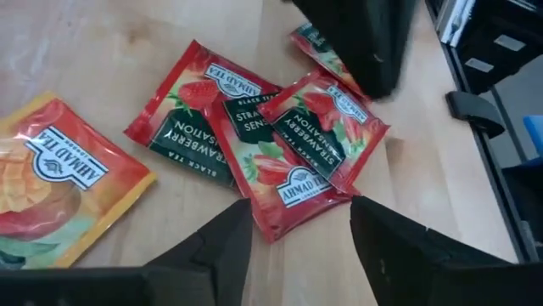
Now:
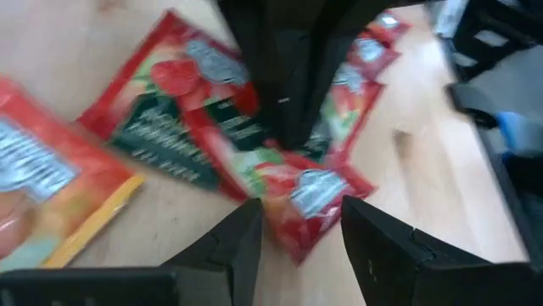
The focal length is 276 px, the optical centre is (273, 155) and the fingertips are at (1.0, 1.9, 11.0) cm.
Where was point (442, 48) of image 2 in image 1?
[446, 57]
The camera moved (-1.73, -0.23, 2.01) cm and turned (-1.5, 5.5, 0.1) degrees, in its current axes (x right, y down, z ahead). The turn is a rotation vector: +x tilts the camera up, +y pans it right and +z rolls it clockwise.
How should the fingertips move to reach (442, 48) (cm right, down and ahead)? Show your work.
In image 1: (446, 57)
Lens distortion: small
Corrected for the turn = (446, 57) rotated by (1.5, -5.5, -0.1) degrees = (412, 54)
Disparity in x = 412 - 442 = -30 px
Pixels from centre = 412 - 273 = 139 px
Depth = (focal length * move right - pixels from centre * move ahead) / disparity = (276 * (-1.73) - 139 * 2.01) / (-30) = (-477.48 - 279.39) / (-30) = -756.87 / (-30) = 25.2 cm
Right of the camera: about 15.6 cm
Down from the camera: about -9.9 cm
Offset = (right, down, depth) - fingertips = (15.6, -9.9, 25.2) - (1.0, 1.9, 11.0) = (14.6, -11.8, 14.2) cm
Between the fingers? no
